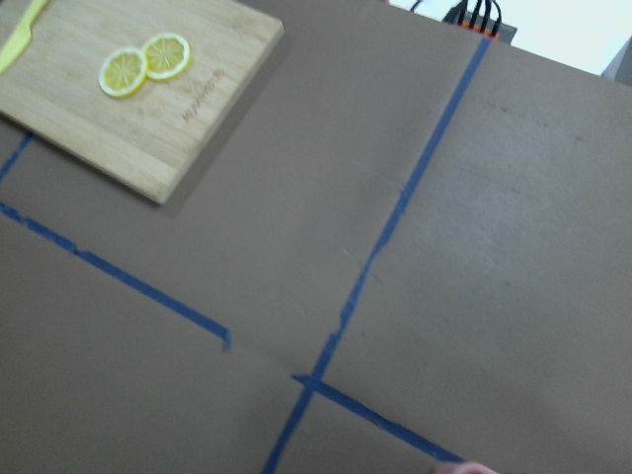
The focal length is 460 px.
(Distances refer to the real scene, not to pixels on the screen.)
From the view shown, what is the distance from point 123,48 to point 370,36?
276 millimetres

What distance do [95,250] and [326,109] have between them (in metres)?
0.275

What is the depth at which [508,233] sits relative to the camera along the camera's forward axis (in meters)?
0.425

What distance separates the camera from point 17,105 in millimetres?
499

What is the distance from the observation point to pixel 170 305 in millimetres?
427

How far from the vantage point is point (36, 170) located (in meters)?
0.487

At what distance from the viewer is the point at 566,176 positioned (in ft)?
1.440

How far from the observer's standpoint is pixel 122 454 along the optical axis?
388 millimetres

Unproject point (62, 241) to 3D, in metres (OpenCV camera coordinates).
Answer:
(-0.255, 0.006, 0.457)

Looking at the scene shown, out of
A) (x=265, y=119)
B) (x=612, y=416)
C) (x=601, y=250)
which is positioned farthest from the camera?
(x=265, y=119)

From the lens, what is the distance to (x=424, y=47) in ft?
1.637

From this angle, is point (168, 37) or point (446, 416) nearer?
point (446, 416)

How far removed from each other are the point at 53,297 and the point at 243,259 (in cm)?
18.7

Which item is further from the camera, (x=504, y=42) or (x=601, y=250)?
(x=504, y=42)

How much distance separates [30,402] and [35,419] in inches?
0.63

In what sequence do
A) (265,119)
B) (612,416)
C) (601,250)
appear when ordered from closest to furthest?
(612,416) → (601,250) → (265,119)

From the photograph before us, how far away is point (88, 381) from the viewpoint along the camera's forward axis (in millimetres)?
410

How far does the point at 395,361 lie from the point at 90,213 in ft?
1.095

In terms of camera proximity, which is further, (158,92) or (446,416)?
(158,92)

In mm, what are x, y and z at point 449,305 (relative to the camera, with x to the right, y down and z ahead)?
(118, 63, 408)

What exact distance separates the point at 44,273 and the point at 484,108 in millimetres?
471

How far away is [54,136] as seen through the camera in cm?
48.2

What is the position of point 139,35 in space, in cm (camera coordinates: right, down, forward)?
(-20.1, -22.7, 51.5)
